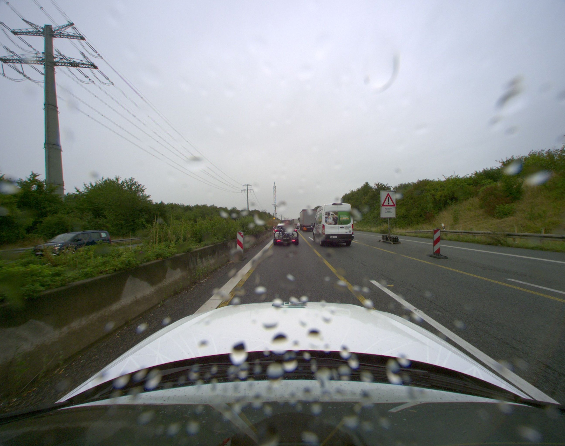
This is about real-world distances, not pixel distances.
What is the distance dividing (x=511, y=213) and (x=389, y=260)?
57.9 ft

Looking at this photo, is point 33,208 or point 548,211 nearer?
point 548,211

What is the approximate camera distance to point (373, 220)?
4159 cm

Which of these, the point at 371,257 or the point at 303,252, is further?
the point at 303,252

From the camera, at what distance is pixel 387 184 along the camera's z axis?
4796cm

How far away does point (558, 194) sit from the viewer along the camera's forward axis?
52.7 feet

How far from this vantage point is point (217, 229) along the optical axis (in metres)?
8.97

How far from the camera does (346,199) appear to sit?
260ft

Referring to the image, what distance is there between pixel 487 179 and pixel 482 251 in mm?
24230

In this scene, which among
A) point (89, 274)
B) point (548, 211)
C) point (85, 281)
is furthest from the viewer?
point (548, 211)

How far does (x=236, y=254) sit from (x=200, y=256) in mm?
3435

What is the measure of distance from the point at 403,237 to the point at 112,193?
36663 mm

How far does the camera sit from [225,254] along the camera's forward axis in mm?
8607

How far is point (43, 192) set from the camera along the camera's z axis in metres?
27.0

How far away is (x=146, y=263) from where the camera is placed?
4.07 meters

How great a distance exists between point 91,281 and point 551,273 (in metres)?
10.5

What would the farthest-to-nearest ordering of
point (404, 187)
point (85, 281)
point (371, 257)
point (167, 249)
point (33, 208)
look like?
point (404, 187) > point (33, 208) > point (371, 257) > point (167, 249) > point (85, 281)

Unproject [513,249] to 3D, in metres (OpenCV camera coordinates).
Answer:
(11.59, 1.38, 10.81)

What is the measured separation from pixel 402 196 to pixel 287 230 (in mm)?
27457

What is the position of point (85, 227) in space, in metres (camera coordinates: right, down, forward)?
(-23.65, 0.69, 24.88)

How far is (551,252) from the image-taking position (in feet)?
31.8

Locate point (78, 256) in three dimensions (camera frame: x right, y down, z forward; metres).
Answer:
(-3.86, 0.64, 3.93)
